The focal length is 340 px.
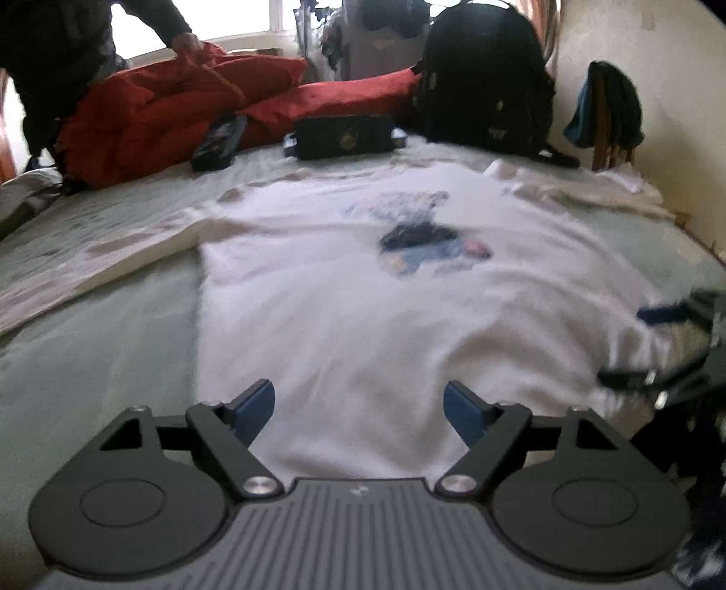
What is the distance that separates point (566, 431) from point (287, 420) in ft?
0.425

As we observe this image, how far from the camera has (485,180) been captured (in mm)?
437

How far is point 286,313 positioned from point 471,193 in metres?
0.295

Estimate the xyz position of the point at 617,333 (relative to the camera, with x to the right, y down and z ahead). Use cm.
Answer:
(20.3, 2.2, 20.9)

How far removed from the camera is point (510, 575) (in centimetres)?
3.5

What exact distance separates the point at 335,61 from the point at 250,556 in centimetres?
210.7

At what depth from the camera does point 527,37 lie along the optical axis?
54.6cm

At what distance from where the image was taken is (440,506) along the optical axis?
5.3 centimetres

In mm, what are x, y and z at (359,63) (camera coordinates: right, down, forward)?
(-3, -1353, 1546)

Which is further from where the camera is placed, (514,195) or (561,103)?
(561,103)

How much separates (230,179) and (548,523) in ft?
1.998

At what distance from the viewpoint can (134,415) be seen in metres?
0.079

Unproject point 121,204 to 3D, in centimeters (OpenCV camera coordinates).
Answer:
(-44.2, -18.7, 49.5)

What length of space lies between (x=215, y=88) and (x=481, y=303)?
85.1 centimetres

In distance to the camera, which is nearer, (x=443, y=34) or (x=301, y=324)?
(x=301, y=324)

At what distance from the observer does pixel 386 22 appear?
139.6cm

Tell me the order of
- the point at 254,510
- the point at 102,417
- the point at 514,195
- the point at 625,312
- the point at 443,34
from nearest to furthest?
the point at 254,510
the point at 102,417
the point at 625,312
the point at 514,195
the point at 443,34

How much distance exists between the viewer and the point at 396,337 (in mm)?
207

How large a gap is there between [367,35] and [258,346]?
196.8 centimetres

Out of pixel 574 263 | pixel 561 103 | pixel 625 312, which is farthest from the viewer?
pixel 561 103

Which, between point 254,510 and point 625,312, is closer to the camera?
point 254,510

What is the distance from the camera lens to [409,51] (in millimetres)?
1566

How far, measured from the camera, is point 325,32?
4.411ft
